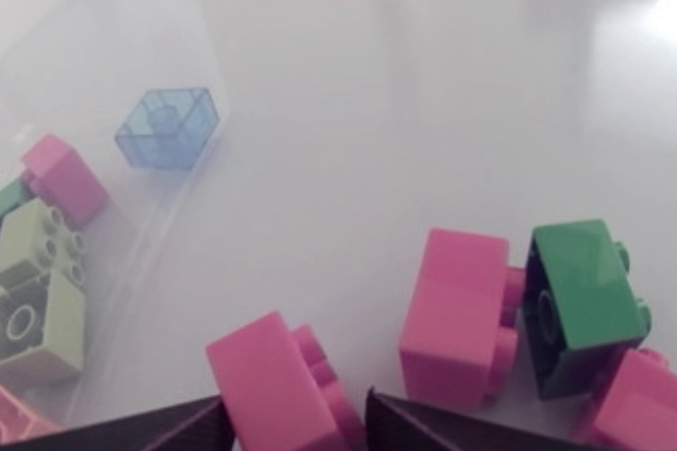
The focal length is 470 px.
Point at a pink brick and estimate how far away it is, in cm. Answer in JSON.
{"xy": [299, 425], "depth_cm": 9.2}
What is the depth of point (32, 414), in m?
0.11
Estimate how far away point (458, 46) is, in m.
0.20
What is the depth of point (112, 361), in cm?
14.7
